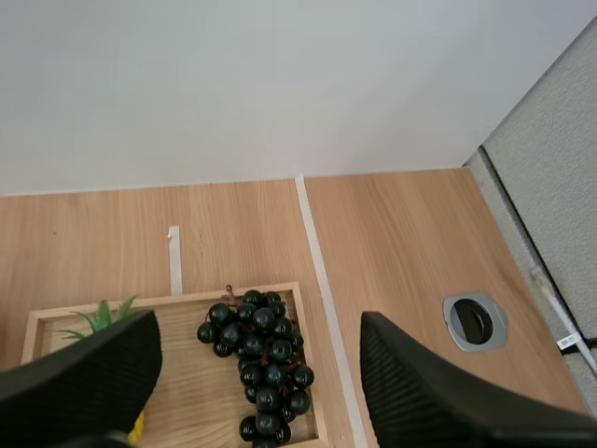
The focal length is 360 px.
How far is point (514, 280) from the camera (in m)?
0.469
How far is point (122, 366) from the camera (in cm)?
9.3
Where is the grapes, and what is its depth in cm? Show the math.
Pixel: (256, 358)
Edges: (227, 287), (289, 424)
Span in the image = sqrt((289 - 227)^2 + (424 - 287)^2) = 150 px
Actual span ≈ 14.2 cm
Depth = focal length * actual span / span in the image = 360 * 14.2 / 150 = 34.1 cm
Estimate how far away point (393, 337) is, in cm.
9.2
